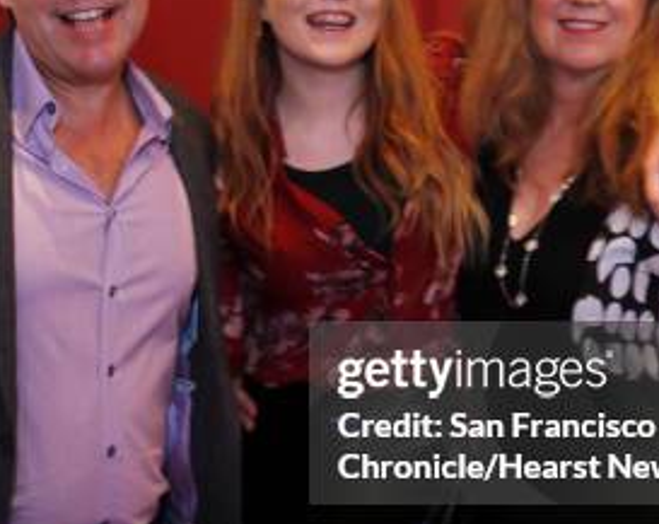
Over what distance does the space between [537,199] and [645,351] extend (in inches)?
10.5

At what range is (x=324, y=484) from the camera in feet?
7.38

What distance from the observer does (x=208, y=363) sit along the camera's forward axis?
6.76ft

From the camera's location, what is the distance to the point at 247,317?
2.30 m

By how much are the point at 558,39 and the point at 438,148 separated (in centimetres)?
24

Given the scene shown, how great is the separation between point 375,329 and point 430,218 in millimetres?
177

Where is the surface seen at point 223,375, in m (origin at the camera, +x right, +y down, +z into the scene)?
(-0.14, 0.15, 2.07)

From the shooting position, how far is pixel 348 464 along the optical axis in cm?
224

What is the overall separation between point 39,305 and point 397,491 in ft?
2.10

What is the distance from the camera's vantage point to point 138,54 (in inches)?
163

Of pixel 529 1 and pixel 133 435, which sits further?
pixel 529 1

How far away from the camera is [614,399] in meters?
2.19

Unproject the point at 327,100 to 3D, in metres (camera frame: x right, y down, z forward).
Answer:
(0.00, -0.24, 2.33)

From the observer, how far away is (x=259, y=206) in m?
2.22

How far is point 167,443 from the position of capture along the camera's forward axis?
6.86ft

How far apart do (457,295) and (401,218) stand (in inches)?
6.1

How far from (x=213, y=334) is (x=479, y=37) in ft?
2.28

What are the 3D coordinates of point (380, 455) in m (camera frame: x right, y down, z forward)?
(0.07, 0.27, 2.24)

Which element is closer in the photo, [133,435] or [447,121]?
[133,435]

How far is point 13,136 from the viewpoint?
6.42ft
